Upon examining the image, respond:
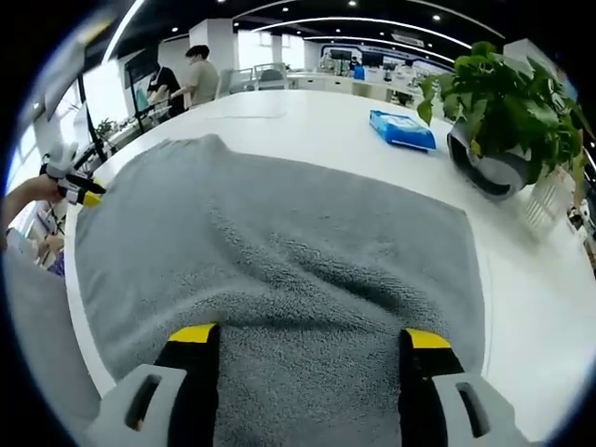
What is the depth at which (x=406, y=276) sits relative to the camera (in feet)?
0.404

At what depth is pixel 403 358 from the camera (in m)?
0.081

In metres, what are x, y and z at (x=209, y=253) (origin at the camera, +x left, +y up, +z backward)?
(0.075, -0.013, -0.139)

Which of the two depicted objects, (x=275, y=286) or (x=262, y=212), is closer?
(x=275, y=286)

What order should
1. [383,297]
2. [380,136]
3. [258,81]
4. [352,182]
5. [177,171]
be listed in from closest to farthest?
1. [383,297]
2. [352,182]
3. [177,171]
4. [380,136]
5. [258,81]

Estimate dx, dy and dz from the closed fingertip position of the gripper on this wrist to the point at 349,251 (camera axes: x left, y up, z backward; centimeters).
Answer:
(-2.0, 4.5, -1.1)

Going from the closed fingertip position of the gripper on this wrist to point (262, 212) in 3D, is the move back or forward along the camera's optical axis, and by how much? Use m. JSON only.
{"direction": "forward", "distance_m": 0.042}

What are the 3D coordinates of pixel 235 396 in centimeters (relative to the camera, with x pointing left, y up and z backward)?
(3.7, -8.4, -7.3)

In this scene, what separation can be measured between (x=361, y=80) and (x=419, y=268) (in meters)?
3.073

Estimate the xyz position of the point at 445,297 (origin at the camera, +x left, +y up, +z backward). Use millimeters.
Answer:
(-101, -44, -111)

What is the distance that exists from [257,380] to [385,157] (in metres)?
0.322

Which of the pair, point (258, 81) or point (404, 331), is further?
point (258, 81)

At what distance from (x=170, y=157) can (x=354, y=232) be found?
37.1 cm

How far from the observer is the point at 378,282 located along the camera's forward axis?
119 millimetres

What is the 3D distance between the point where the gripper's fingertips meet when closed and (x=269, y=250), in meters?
0.059

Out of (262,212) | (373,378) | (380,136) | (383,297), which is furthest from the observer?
(380,136)

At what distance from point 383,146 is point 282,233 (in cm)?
27.9

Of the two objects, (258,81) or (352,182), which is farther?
(258,81)

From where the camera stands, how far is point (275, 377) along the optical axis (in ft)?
0.273

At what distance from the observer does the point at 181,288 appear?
0.118m

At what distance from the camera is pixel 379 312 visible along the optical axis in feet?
0.354

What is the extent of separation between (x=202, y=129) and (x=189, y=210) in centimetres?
39.3

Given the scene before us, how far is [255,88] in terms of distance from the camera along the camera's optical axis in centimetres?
206.6

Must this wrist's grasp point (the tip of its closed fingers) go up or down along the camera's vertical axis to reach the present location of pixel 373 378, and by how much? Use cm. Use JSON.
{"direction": "down", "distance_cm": 2.1}

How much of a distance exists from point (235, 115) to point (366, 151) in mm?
446

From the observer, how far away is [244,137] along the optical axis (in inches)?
13.34

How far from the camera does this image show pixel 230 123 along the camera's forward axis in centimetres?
42.7
